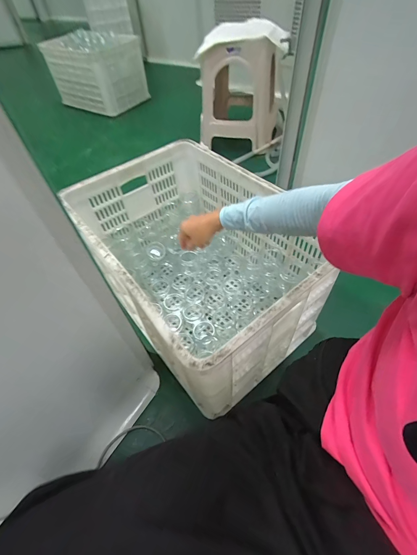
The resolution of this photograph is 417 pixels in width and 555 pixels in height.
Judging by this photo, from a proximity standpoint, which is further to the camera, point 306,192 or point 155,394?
point 155,394

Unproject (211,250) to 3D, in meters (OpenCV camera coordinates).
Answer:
(0.009, -0.091, 0.903)

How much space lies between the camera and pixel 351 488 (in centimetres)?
26.8

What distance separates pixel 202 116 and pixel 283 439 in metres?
1.520

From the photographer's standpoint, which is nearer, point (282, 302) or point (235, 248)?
point (282, 302)

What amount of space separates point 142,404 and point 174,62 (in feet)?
8.713

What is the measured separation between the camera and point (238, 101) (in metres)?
1.617

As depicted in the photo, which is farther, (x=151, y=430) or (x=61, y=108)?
(x=61, y=108)

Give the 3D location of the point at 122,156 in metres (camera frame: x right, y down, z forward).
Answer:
(-0.492, -0.688, 1.538)

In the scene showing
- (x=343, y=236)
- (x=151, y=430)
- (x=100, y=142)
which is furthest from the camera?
(x=100, y=142)

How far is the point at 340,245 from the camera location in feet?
0.787

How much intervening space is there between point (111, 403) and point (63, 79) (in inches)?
81.15

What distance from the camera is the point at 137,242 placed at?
889 millimetres

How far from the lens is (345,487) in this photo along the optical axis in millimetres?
269

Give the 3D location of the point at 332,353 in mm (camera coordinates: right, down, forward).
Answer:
(186, 114, 405)

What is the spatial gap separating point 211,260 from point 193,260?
105 mm

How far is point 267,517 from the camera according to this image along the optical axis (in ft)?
0.975

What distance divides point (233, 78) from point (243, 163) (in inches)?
34.11

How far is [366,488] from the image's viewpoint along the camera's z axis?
10.11 inches

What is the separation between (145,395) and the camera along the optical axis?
70.3cm

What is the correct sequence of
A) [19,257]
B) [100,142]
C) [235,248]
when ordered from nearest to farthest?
1. [19,257]
2. [235,248]
3. [100,142]

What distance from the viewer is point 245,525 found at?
28.7 cm

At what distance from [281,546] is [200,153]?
2.719 feet
